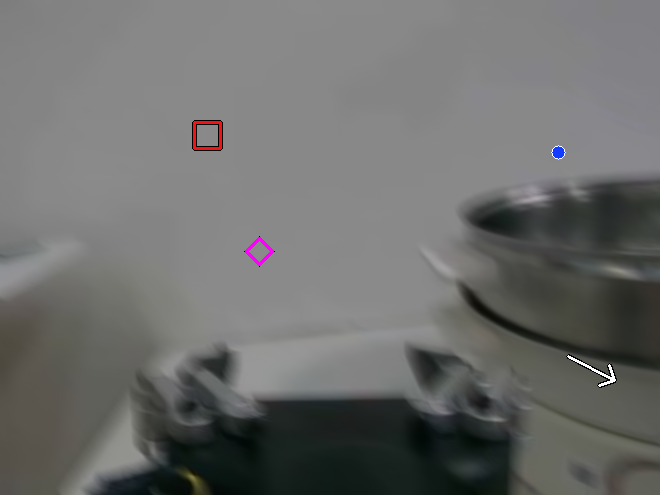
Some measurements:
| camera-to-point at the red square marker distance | 63cm |
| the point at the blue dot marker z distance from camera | 67cm |
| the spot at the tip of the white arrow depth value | 29cm |
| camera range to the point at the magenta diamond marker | 68cm |
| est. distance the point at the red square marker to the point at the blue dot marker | 51cm |
